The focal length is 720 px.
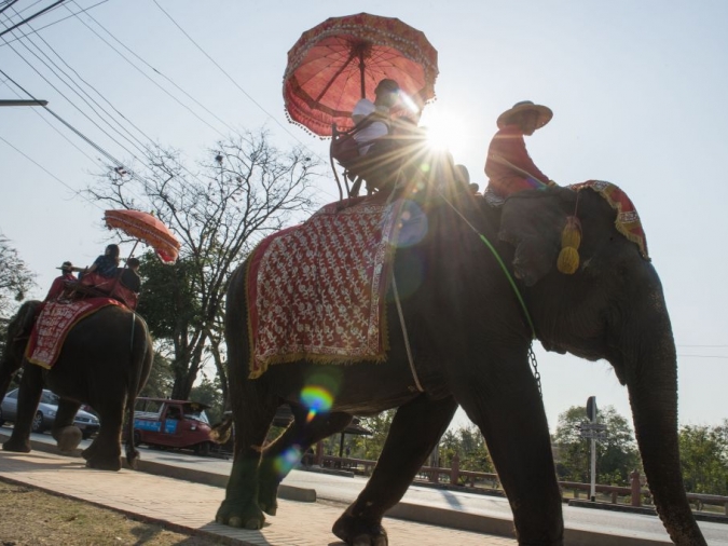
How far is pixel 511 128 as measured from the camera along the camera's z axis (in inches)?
169

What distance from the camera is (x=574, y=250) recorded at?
139 inches

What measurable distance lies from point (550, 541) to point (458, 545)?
2.28m

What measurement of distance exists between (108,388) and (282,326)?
4635 mm

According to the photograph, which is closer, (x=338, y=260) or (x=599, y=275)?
(x=599, y=275)

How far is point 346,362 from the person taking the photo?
4.19 m

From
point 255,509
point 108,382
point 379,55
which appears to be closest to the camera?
point 255,509

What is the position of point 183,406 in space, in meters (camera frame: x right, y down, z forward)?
(-6.10, 4.51, 24.40)

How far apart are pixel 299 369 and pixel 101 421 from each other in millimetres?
4743

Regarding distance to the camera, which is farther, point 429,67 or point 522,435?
point 429,67

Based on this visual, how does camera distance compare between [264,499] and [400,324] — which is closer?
[400,324]

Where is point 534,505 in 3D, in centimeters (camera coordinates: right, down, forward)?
(76, 104, 318)

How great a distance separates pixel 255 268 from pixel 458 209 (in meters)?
1.67

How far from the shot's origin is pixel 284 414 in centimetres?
2743

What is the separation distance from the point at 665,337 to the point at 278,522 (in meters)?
3.21

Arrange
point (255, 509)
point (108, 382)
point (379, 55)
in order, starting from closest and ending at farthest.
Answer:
1. point (255, 509)
2. point (379, 55)
3. point (108, 382)

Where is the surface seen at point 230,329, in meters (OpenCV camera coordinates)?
(-1.00, 0.42, 5.36)

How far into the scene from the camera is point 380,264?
4.17 meters

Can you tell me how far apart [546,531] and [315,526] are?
106 inches

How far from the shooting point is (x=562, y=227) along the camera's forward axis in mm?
3694

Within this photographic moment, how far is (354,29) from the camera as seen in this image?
5100 mm

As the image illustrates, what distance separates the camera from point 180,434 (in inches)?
944

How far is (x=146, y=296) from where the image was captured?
2944cm
